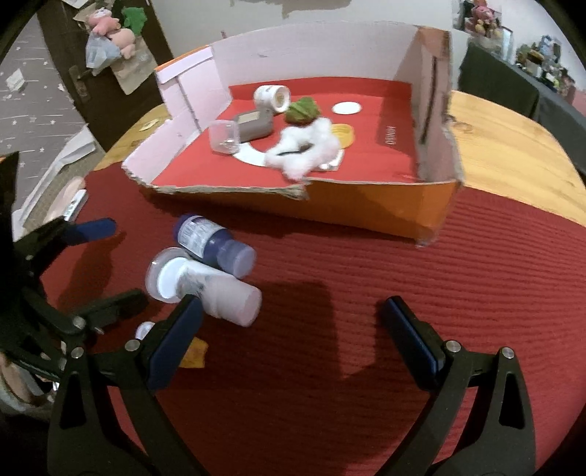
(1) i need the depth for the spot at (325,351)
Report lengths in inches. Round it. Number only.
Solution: 4
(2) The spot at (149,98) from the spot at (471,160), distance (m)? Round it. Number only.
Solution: 1.64
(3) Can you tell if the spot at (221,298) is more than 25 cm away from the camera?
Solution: Nope.
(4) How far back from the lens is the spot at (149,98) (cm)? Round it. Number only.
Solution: 107
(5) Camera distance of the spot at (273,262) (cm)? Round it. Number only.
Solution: 14
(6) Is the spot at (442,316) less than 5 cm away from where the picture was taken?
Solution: Nope.
